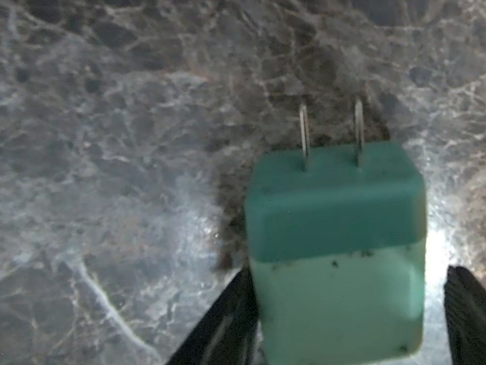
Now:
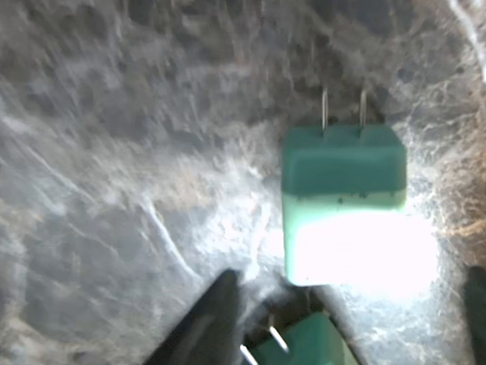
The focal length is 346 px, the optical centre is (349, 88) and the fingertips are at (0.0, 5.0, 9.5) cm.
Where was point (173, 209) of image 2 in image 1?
[110, 265]
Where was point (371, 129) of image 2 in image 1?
[373, 151]
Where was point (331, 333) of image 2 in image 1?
out of view
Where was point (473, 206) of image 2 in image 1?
out of view
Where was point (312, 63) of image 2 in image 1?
[293, 63]
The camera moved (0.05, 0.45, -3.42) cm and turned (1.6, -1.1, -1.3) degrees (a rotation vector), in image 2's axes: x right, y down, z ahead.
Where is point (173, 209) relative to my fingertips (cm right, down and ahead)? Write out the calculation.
Same point in image 1: (110, 265)
Lens distortion: small
Without the rotation = (110, 265) rotated by (-1.6, 1.1, 1.3) degrees = (112, 269)
Parallax in x = 112 - 173 = -61 px
Pixels from centre = 112 - 349 = -237 px
Depth = (focal length * move right - pixels from centre * move ahead) / parallax = (346 * 0.05 - (-237) * (-3.42)) / (-61) = (17.3 - 810.54) / (-61) = -793.24 / (-61) = 13.0 cm
Right of the camera ~ -6.6 cm
Down from the camera ~ 4.3 cm
From the fingertips = (right, down, depth) - fingertips = (-6.6, 4.3, 13.0) - (0.0, 5.0, 9.5) = (-6.6, -0.7, 3.5) cm
Between the fingers? no
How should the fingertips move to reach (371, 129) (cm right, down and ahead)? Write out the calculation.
Same point in image 1: (373, 151)
Lens distortion: small
Without the rotation = (373, 151) rotated by (-1.6, 1.1, 1.3) degrees = (378, 162)
Parallax in y = 162 - 129 = 33 px
Pixels from centre = 162 - 88 = 74 px
Depth = (focal length * move down - pixels from centre * move ahead) / parallax = (346 * 0.45 - 74 * (-3.42)) / 33 = (155.7 - (-253.08)) / 33 = 408.78 / 33 = 12.4 cm
Right of the camera = (x - centre x) * depth / focal length = (371 - 349) * 12.4 / 346 = 0.8 cm
Down from the camera = (y - centre y) * depth / focal length = (129 - 88) * 12.4 / 346 = 1.5 cm
From the fingertips = (right, down, depth) - fingertips = (0.8, 1.5, 12.4) - (0.0, 5.0, 9.5) = (0.8, -3.5, 2.9) cm
Between the fingers? no
